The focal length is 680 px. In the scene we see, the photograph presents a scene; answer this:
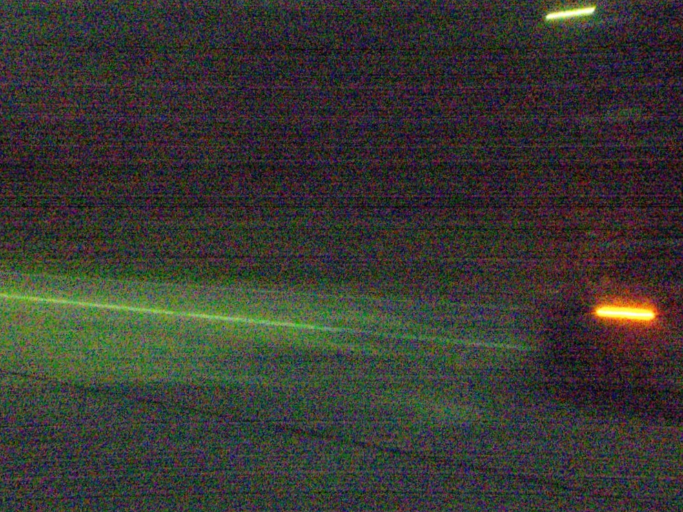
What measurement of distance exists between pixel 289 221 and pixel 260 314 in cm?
1321

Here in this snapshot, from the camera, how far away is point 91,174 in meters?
37.2

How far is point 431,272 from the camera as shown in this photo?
14.1 m

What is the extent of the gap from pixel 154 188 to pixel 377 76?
1174 centimetres

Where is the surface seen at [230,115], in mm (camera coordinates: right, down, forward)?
(-4946, -6017, 29912)

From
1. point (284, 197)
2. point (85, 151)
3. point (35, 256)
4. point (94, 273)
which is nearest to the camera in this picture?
point (94, 273)

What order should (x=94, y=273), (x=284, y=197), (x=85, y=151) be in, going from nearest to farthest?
(x=94, y=273) → (x=284, y=197) → (x=85, y=151)

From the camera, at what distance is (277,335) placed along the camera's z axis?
9.21 meters

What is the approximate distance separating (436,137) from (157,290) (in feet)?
41.2

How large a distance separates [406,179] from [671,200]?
62.0 ft

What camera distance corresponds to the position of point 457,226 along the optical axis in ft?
64.1

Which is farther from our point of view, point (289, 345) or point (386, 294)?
point (386, 294)

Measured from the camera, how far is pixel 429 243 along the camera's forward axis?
18475 mm

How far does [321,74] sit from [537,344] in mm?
20008

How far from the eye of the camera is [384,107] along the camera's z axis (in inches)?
1028

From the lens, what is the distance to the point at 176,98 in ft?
107

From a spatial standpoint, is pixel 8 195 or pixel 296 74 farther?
pixel 8 195

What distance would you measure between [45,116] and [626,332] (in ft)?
136

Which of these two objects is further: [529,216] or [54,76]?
[54,76]

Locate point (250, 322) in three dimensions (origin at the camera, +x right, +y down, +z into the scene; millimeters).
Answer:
(-1358, 960, 10235)

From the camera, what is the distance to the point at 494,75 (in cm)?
2048

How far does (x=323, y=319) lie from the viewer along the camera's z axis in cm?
1070

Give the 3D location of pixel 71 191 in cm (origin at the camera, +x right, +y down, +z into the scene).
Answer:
(-1414, -329, 3561)
